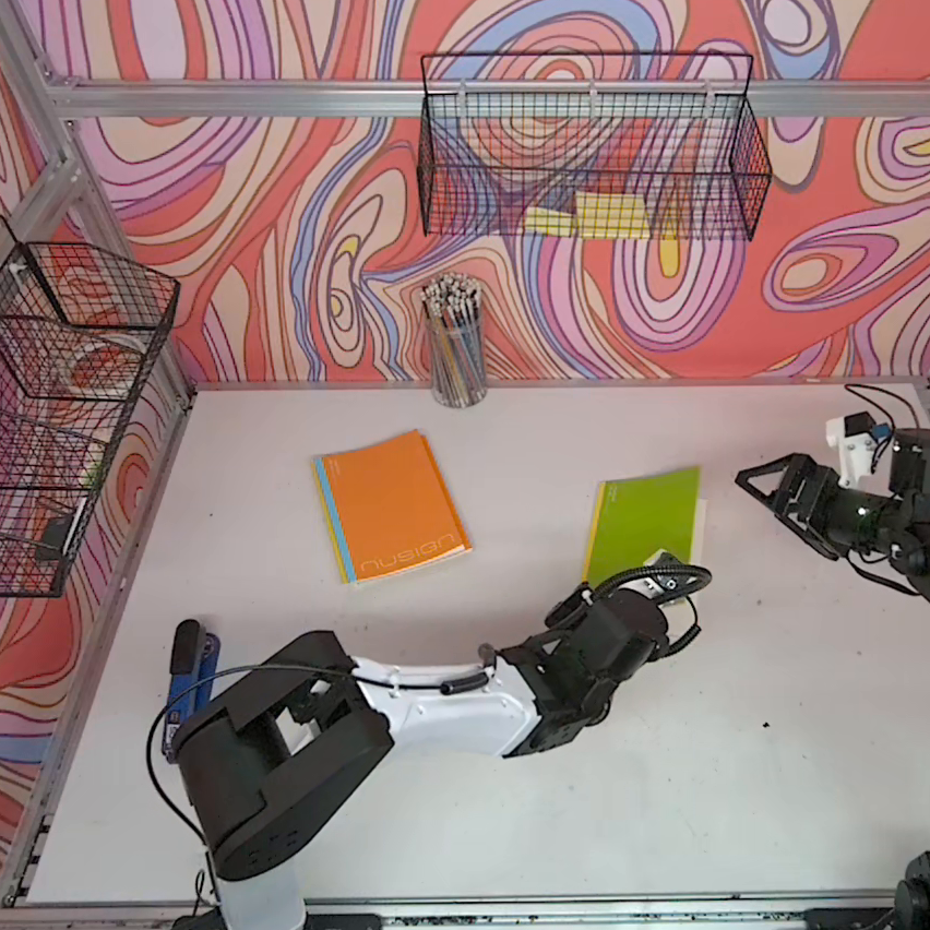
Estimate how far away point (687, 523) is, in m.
0.960
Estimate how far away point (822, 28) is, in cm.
88.2
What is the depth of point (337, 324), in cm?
117.8
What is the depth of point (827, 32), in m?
0.885
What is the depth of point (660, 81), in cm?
92.3
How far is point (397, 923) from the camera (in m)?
0.780
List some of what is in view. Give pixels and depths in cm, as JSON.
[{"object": "metal pen cup", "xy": [457, 325], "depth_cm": 109.0}, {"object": "yellow sticky notes", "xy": [615, 218], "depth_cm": 84.1}]
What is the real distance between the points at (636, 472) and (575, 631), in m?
0.441
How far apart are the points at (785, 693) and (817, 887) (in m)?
0.199
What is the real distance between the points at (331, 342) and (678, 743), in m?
0.745
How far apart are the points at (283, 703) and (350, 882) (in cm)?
45.5
